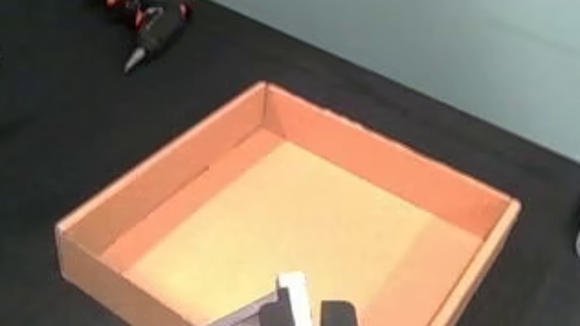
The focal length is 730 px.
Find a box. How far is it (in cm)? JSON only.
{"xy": [276, 185], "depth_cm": 50.1}
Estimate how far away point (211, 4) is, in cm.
72.0
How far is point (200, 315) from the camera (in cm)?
40.4
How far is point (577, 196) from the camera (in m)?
0.519
